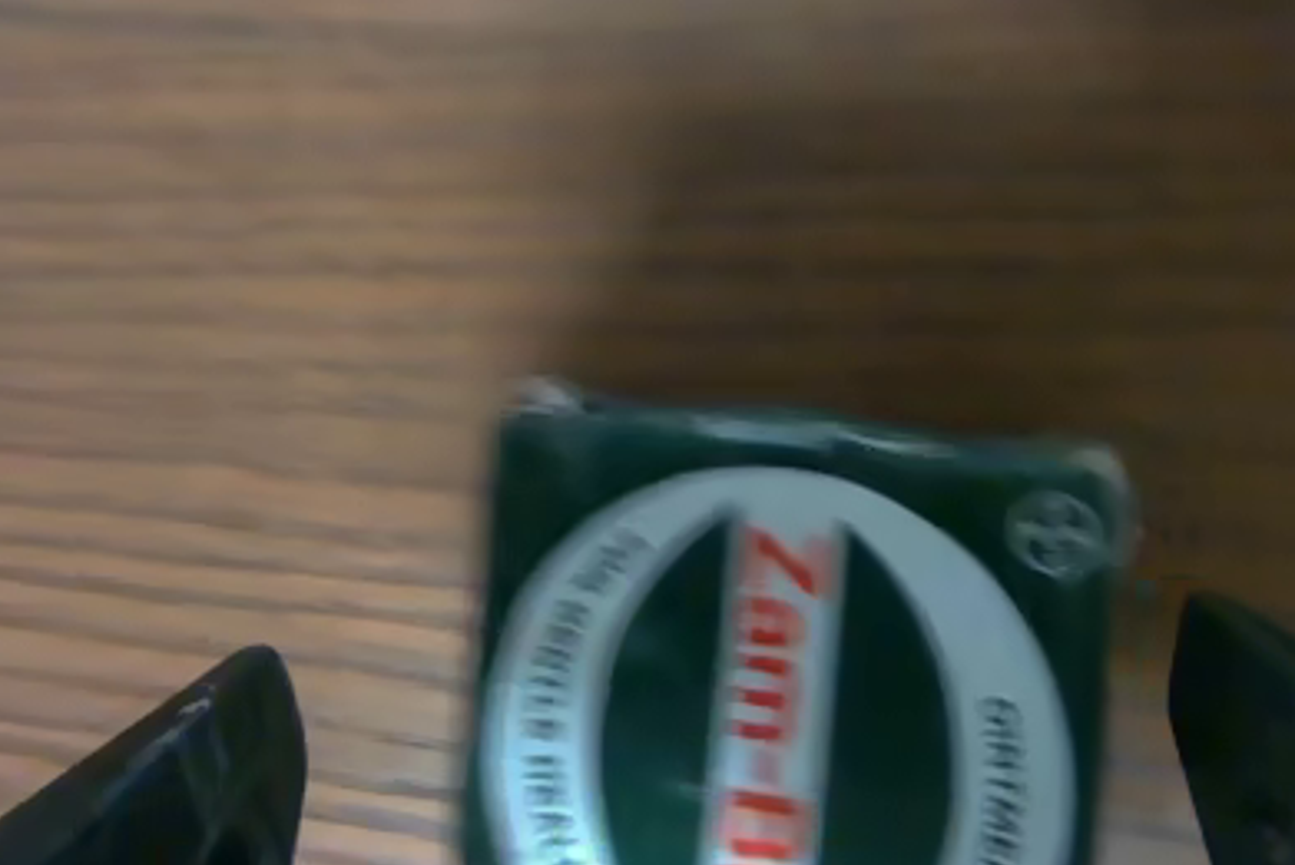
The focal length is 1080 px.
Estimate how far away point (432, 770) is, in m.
0.136
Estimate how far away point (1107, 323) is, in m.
0.124
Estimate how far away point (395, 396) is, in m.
0.141
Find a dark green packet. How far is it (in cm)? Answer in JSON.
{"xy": [796, 598], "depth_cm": 8.6}
